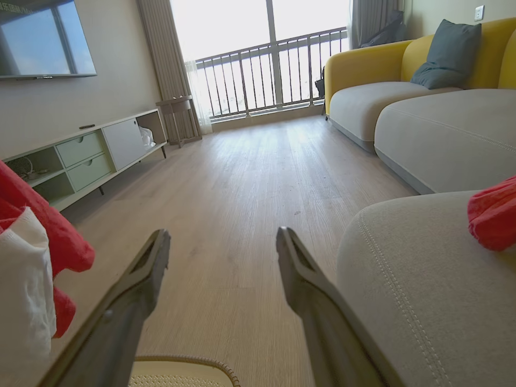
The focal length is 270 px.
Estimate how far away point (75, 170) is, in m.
1.61
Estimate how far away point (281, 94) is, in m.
3.58
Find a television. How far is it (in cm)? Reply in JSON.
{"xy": [16, 42], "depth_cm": 157.7}
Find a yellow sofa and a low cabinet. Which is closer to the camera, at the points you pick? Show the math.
Yellow sofa: at (387, 70), depth ≈ 227.4 cm
Low cabinet: at (92, 156), depth ≈ 176.1 cm
Depths: 176.1 < 227.4
Answer: low cabinet
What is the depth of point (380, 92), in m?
1.69
